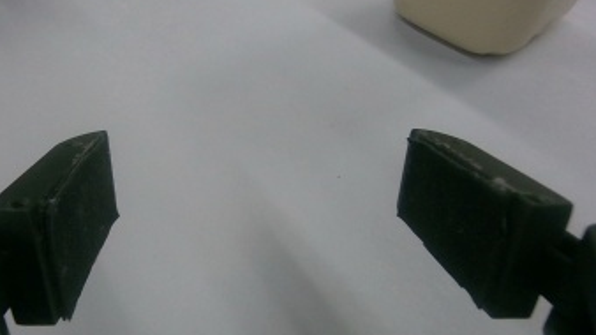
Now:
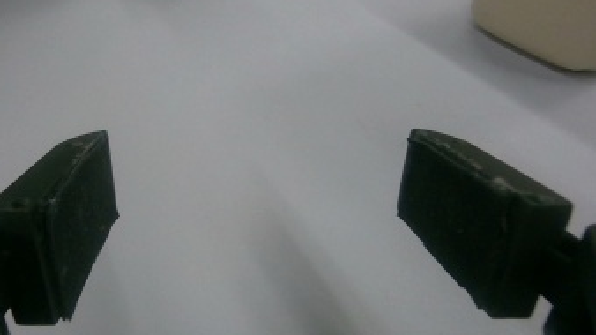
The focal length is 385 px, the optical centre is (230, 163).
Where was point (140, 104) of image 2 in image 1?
[82, 97]
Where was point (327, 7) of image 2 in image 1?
[265, 0]
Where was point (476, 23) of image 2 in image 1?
[399, 14]
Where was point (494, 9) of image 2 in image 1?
[412, 0]
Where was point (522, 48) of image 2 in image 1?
[438, 35]
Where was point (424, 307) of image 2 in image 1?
[348, 271]
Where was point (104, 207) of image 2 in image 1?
on the gripper
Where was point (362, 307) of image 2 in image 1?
[294, 275]
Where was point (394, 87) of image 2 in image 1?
[325, 73]
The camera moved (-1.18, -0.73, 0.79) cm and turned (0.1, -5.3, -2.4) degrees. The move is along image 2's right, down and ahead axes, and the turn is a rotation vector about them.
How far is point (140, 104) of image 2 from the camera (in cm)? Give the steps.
Same point in image 1: (82, 97)
Lens distortion: small
Without the rotation = (82, 97) rotated by (-0.1, 5.3, 2.4) degrees = (124, 94)
Disparity in x = 124 - 140 = -16 px
Pixels from centre = 124 - 230 = -106 px
Depth = (focal length * move right - pixels from centre * move ahead) / disparity = (385 * (-1.18) - (-106) * 0.79) / (-16) = (-454.3 - (-83.74)) / (-16) = -370.56 / (-16) = 23.2 cm
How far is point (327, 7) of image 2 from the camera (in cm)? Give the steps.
Same point in image 1: (265, 0)
Lens distortion: small
Without the rotation = (265, 0) rotated by (-0.1, 5.3, 2.4) degrees = (308, 1)
Disparity in x = 308 - 327 = -19 px
Pixels from centre = 308 - 230 = 78 px
Depth = (focal length * move right - pixels from centre * move ahead) / disparity = (385 * (-1.18) - 78 * 0.79) / (-19) = (-454.3 - 61.62) / (-19) = -515.92 / (-19) = 27.2 cm
